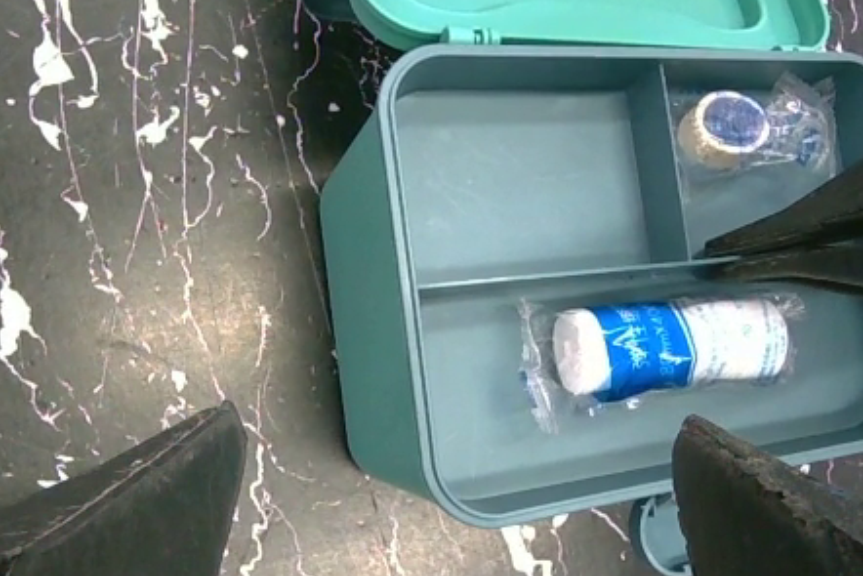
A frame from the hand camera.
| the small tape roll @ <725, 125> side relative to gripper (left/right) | right |
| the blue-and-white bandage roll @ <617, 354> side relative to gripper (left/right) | right |
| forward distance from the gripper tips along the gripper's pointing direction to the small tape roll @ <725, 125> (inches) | 6.5 |
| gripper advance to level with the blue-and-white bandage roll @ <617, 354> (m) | 0.078 |
